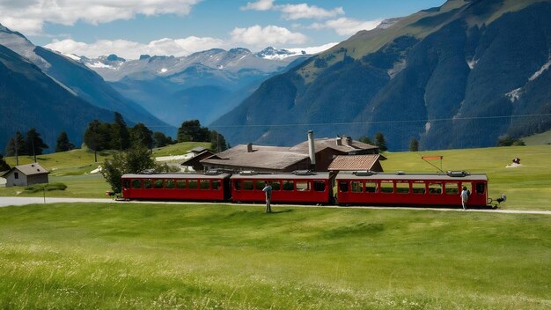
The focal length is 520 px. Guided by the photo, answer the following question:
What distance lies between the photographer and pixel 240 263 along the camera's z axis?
77.8 feet

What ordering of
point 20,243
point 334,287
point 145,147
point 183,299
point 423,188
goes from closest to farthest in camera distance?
point 183,299
point 334,287
point 20,243
point 423,188
point 145,147

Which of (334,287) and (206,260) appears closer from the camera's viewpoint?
(334,287)

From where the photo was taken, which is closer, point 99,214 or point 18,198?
point 99,214

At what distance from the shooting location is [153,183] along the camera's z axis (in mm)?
54156

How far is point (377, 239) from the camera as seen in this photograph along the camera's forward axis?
107ft

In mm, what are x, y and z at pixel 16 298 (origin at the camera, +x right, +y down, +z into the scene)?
(-6128, 3381, 12203)

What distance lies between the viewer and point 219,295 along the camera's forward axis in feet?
47.0

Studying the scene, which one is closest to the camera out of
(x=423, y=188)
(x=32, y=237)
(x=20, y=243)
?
(x=20, y=243)

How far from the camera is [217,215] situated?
44.1 metres

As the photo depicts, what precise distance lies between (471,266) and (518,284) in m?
3.16

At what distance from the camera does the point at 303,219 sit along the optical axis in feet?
132

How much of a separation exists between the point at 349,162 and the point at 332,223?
2713cm

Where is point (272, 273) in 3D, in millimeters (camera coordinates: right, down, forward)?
(-125, 4812, 20984)

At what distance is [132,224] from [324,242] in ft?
58.3

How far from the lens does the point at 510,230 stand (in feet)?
104

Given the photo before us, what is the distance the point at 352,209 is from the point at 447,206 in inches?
309

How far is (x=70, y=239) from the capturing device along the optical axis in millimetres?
34375

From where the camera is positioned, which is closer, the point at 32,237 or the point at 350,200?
the point at 32,237

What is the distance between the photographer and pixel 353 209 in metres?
42.4

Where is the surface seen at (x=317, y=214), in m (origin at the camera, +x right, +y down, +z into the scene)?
(3.37, 4.78, 41.56)

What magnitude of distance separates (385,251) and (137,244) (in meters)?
14.7

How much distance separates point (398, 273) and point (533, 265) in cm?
647
